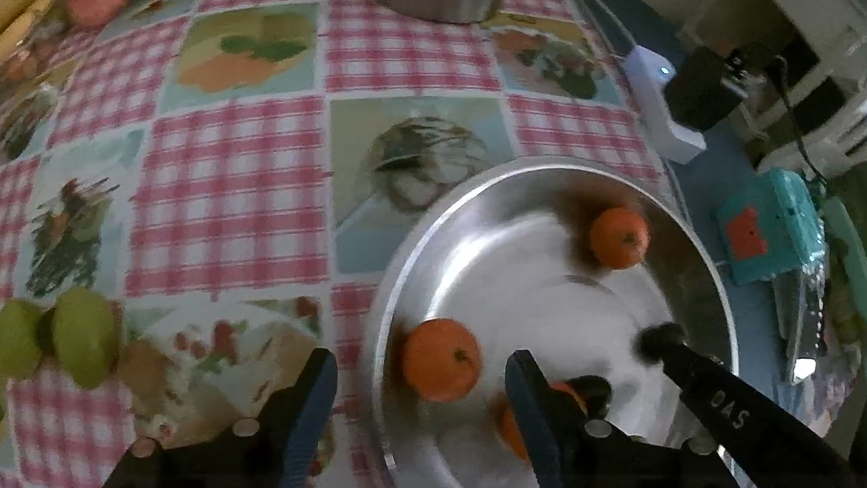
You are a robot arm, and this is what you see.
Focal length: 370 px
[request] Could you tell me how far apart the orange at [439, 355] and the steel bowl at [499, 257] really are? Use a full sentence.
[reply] The Euclidean distance from the orange at [439, 355] to the steel bowl at [499, 257] measures 7 centimetres.
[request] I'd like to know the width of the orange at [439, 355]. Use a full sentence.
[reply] The estimated width of the orange at [439, 355] is 3 centimetres.
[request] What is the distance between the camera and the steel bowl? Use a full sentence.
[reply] The scene depth at the steel bowl is 20 centimetres.
